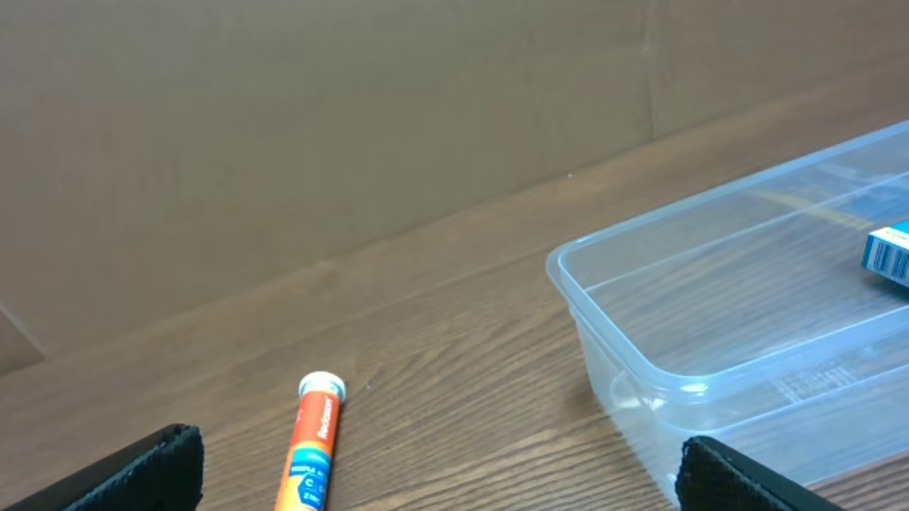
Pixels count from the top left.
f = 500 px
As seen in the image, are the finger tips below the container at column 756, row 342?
yes
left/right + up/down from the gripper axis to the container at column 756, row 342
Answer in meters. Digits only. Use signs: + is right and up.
(+0.200, -0.102)
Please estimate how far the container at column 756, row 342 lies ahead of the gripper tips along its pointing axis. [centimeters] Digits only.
19.3
